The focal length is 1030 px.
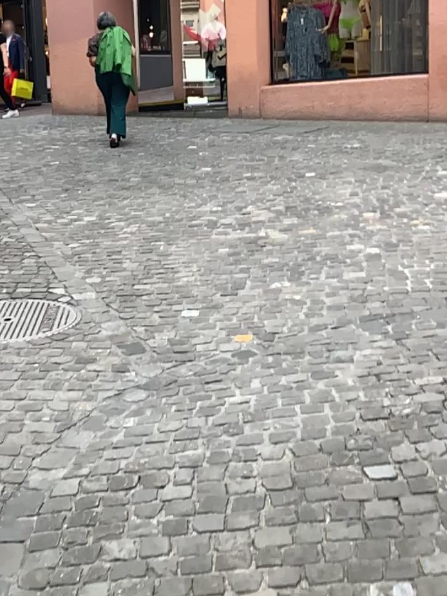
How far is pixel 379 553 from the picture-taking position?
2729 millimetres

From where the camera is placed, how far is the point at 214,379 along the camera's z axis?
4.09 metres

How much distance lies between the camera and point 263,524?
2.94m

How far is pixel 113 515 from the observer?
3087 mm

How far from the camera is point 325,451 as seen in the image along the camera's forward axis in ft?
11.0

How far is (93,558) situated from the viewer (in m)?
2.86

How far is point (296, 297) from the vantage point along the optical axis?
503 centimetres

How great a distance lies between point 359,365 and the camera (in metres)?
4.07
